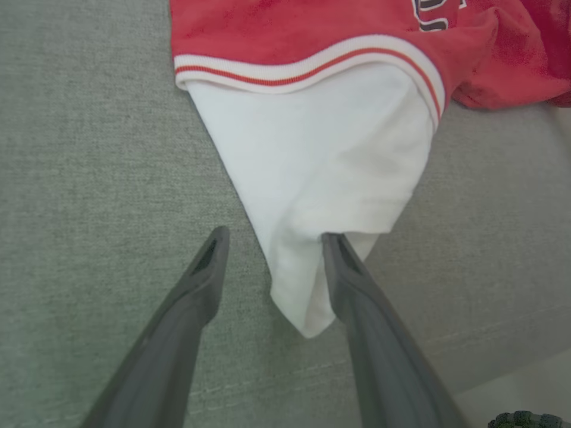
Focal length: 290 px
Measure how far pixel (423, 250) and pixel (282, 48) are from each other. Give it in inches. Number only.
4.9

which is nearer, pixel (262, 293) or pixel (282, 48)
pixel (262, 293)

Determine the distance from pixel (308, 45) to pixel (262, 293). Give it in inches. Number only.
4.9

In the actual world, pixel (57, 153) is how far from pixel (33, 126)? Give it in inches. Number only.
0.6

